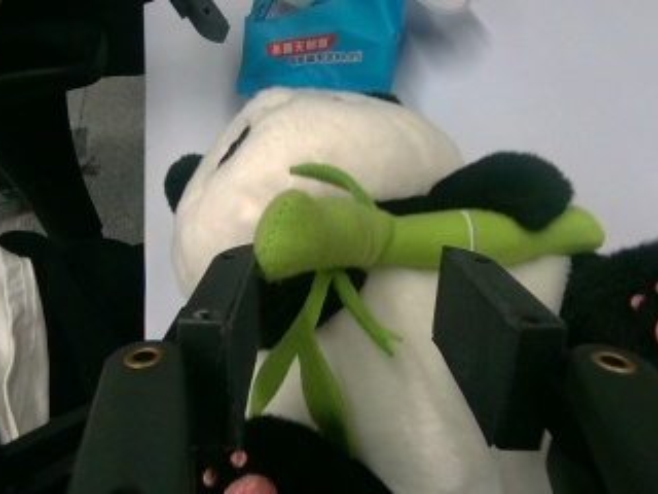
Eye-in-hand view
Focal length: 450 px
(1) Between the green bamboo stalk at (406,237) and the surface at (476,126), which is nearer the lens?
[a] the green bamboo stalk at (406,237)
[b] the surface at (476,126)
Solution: a
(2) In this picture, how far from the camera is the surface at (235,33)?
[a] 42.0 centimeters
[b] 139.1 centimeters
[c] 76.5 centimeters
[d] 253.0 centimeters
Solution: a
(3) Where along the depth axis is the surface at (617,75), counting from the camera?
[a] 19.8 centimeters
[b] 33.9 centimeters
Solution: b
